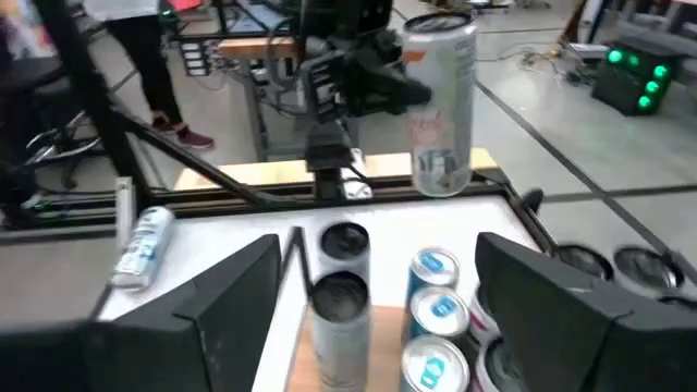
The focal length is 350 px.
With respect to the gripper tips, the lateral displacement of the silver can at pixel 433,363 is 5.9 centimetres to the right.
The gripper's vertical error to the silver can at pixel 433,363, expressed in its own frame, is 17.3 centimetres down.
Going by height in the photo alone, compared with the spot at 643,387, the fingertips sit higher.
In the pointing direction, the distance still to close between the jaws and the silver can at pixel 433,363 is 12.5 centimetres.
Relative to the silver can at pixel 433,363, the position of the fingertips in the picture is higher.
